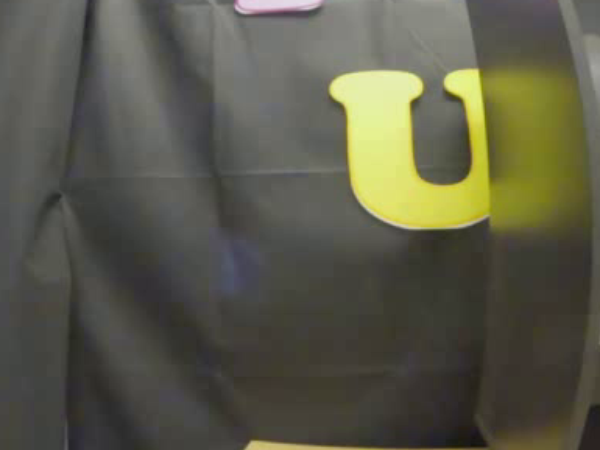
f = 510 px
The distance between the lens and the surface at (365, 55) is 0.974 m.
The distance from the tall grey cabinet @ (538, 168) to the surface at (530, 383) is 0.274 m.
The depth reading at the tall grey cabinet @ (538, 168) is 0.518 m.
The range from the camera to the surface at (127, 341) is 0.971 m.
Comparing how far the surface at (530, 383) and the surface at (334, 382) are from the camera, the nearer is the surface at (530, 383).
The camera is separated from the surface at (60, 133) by 0.976 m.
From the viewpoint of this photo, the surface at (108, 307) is 0.971 m away.
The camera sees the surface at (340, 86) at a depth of 0.961 m.
